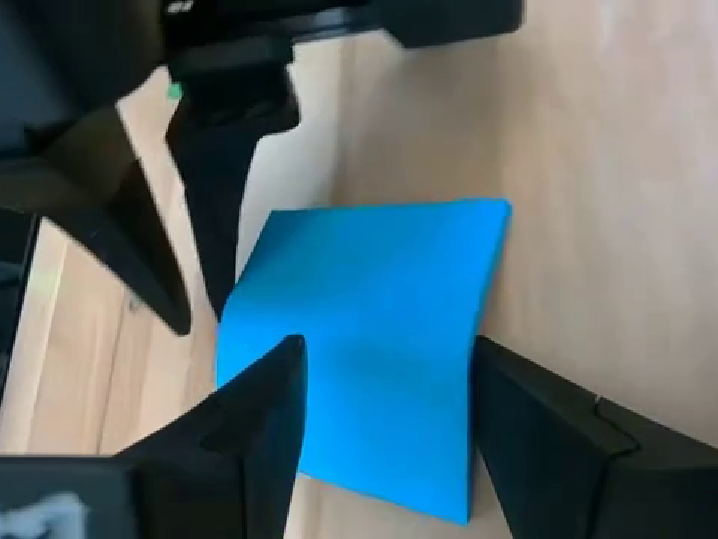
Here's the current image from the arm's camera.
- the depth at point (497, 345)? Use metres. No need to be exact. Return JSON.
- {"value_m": 0.10}
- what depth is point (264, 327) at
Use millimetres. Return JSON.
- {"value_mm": 129}
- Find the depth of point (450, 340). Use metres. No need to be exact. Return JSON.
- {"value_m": 0.10}
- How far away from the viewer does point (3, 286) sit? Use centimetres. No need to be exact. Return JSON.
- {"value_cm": 26}
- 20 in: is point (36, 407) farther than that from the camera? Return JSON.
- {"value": false}
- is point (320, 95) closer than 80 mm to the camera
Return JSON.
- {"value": false}
